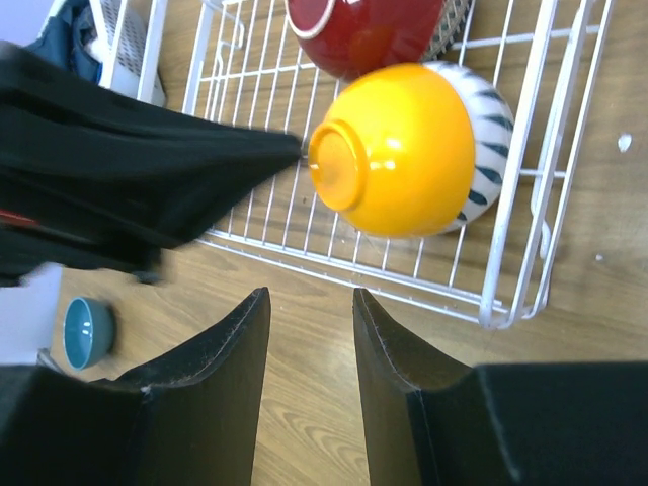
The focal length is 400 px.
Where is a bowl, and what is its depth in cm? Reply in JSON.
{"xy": [356, 37], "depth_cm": 25.2}
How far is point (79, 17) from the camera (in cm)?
55.1
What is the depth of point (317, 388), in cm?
38.4
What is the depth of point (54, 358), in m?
0.80
